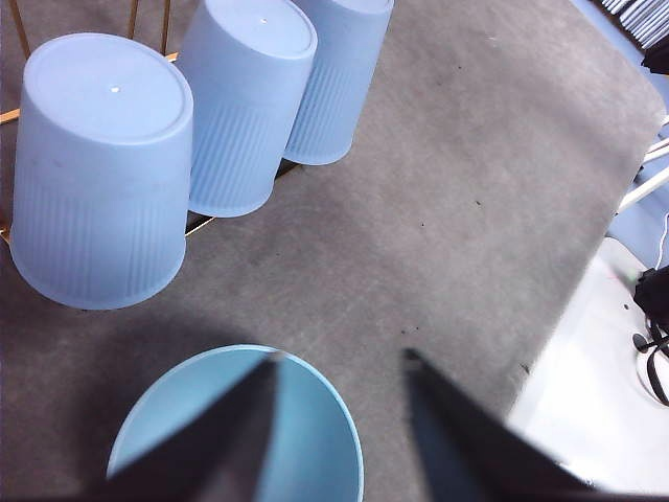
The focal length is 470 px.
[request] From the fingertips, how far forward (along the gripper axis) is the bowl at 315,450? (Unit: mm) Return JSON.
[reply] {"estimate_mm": 101}
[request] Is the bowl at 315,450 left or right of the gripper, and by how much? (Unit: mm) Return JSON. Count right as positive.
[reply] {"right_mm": -16}
